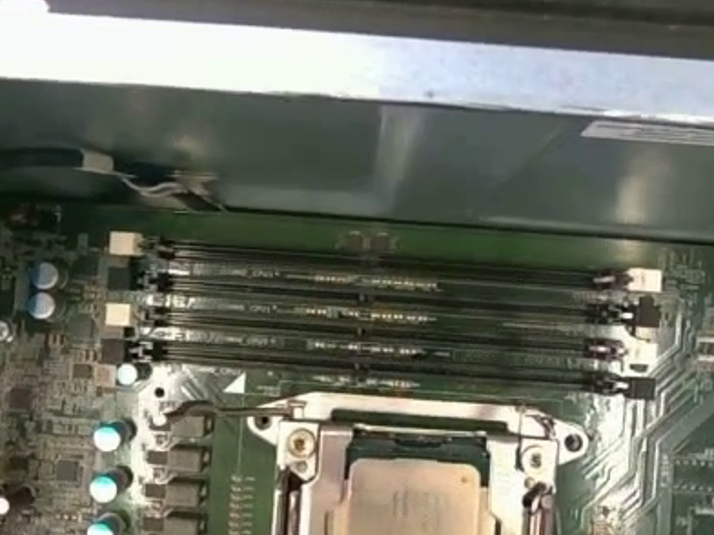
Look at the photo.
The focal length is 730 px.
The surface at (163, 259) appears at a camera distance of 214 millimetres.
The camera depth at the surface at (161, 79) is 72 millimetres.
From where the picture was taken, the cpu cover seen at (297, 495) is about 211 millimetres away.
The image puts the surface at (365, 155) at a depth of 154 millimetres.
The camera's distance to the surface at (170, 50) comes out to 72 millimetres.
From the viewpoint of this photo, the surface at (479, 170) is 155 millimetres away.
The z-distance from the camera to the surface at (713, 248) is 219 millimetres.
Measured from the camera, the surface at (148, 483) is 215 millimetres away.
